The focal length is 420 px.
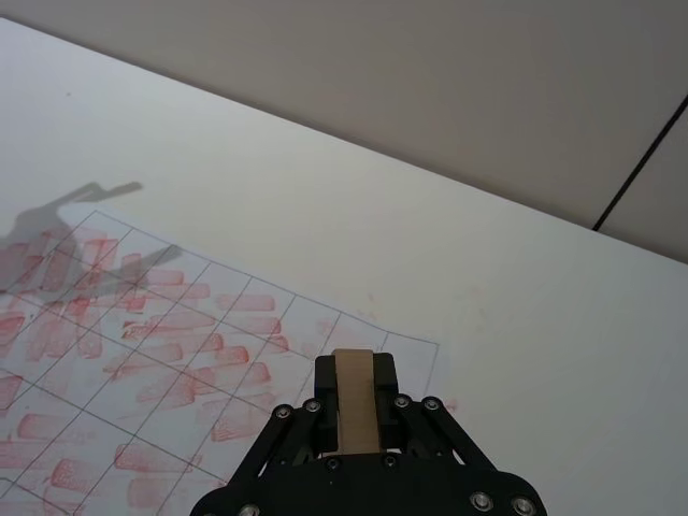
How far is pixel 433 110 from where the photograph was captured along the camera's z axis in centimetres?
37.5

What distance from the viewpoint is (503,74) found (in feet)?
1.11

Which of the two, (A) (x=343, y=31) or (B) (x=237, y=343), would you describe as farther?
(A) (x=343, y=31)

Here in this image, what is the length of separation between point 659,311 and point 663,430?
97 mm

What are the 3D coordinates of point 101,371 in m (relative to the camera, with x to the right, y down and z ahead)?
(-0.136, 0.063, 0.232)

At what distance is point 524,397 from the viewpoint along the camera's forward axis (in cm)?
25.1

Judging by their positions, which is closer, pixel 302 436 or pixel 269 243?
pixel 302 436

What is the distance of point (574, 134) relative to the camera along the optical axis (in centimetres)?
34.3

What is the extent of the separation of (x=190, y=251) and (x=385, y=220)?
5.71 inches

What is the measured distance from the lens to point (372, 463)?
0.356 ft

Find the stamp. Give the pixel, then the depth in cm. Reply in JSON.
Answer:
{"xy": [355, 401], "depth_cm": 15.3}

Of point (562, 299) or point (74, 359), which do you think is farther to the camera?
point (562, 299)

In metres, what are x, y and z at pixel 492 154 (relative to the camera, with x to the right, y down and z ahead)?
(0.131, -0.093, 0.378)

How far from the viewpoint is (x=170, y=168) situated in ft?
1.10

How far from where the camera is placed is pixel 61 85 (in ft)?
1.29

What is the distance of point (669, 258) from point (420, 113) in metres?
0.24

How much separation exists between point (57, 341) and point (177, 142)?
7.49 inches

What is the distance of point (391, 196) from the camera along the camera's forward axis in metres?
0.35
